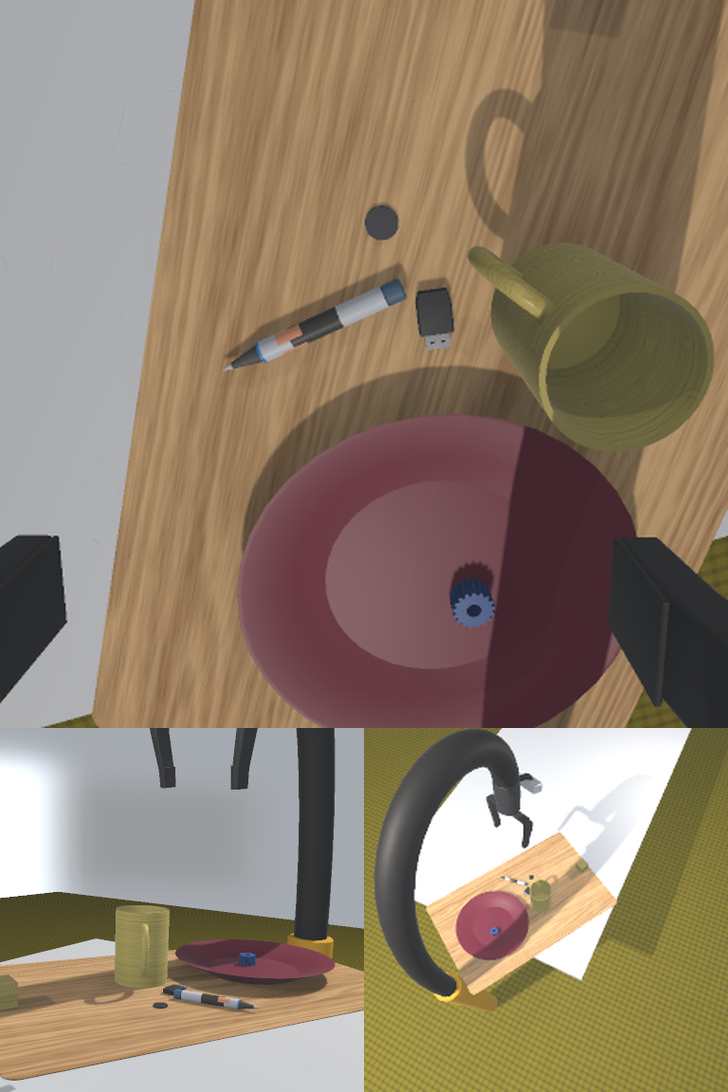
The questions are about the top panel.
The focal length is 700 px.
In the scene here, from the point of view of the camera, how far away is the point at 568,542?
442 millimetres

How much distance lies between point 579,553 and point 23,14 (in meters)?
0.432

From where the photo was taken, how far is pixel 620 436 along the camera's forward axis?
32.0 cm

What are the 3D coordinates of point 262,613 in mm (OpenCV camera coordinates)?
(-64, 158, 440)

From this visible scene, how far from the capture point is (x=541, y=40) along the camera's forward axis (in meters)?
0.353

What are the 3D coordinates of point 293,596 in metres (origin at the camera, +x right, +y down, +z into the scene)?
(-0.045, 0.149, 0.447)

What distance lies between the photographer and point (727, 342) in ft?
1.341

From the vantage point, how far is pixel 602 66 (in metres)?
0.357

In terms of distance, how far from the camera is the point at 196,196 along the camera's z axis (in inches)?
14.72

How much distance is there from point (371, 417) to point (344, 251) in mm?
101

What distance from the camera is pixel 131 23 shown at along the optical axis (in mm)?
347

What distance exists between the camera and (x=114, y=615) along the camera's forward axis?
46.1 centimetres

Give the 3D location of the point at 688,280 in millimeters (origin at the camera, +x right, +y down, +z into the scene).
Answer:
(186, -48, 396)

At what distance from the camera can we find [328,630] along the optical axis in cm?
46.2
